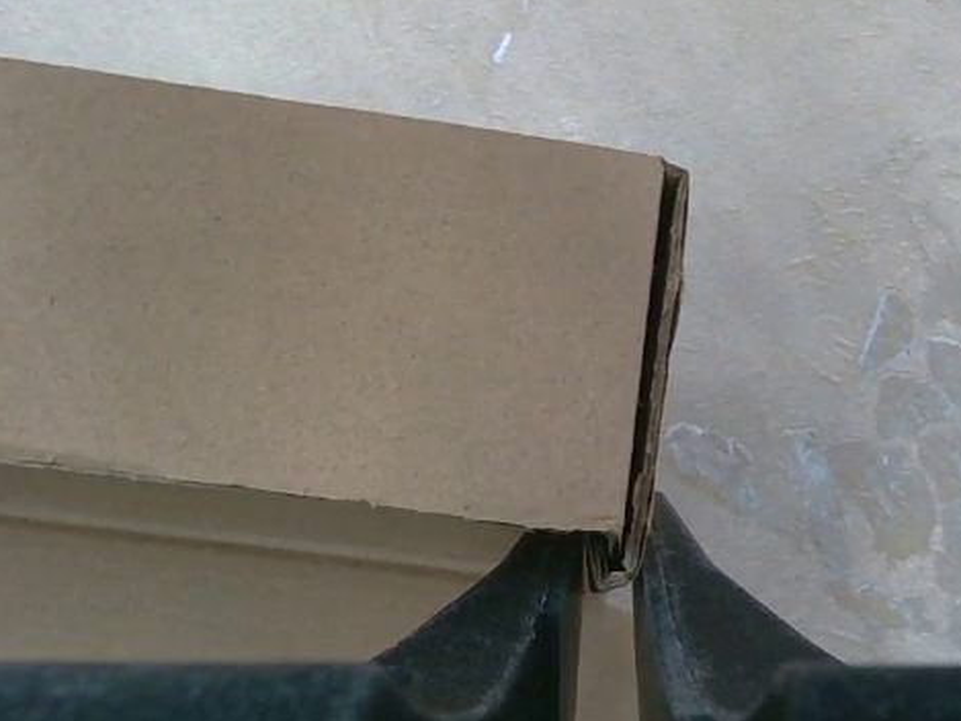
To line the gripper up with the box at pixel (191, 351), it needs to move 2 inches left.
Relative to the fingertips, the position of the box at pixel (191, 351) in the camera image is higher.
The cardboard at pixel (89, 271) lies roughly 3 inches from the fingertips.
